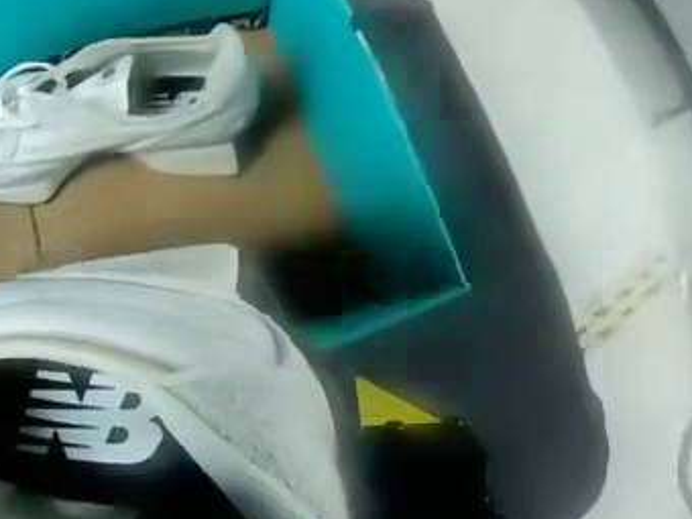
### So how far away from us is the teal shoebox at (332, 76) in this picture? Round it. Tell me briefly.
27 cm or so.

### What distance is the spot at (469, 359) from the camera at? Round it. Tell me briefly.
Maybe 38 cm.

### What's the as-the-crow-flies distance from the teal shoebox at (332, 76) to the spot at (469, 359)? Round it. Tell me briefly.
It's about 27 cm.

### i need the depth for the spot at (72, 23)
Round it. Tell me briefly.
Maybe 25 cm.

